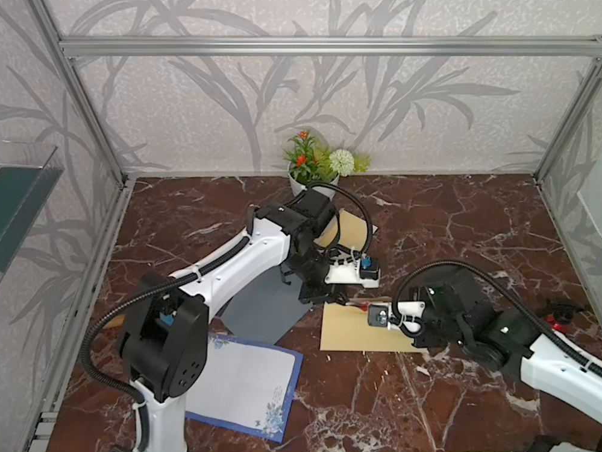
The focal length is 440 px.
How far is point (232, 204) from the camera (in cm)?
116.7
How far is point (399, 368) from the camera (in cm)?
89.1
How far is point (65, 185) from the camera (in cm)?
102.7
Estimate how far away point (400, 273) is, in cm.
103.2
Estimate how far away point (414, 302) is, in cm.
72.5
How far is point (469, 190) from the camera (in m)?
1.20
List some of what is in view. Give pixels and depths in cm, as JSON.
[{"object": "blue floral letter paper", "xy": [249, 387], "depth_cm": 85.9}, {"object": "artificial flower plant", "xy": [307, 158], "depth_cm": 104.4}]
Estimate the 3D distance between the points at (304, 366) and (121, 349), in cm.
44.1
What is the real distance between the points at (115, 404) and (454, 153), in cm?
100.7
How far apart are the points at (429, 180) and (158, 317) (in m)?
0.87
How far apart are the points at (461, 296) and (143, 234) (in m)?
0.81
